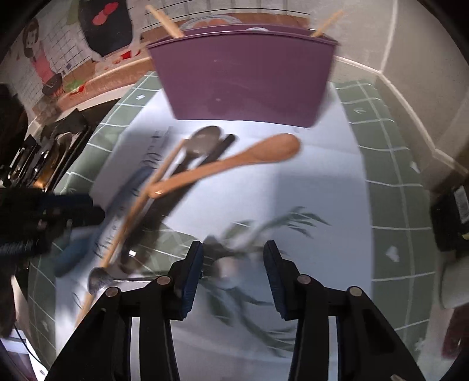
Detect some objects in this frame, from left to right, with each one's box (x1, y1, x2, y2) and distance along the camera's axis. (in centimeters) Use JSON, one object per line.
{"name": "white paper sheet", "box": [56, 86, 372, 381], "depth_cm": 14.8}
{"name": "metal spoon", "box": [88, 267, 166, 296], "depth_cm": 11.1}
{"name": "purple plastic bin", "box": [148, 24, 337, 127], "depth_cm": 13.2}
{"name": "wooden spoon", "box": [148, 133, 300, 199], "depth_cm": 15.7}
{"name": "metal spoon", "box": [172, 125, 221, 175], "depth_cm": 18.0}

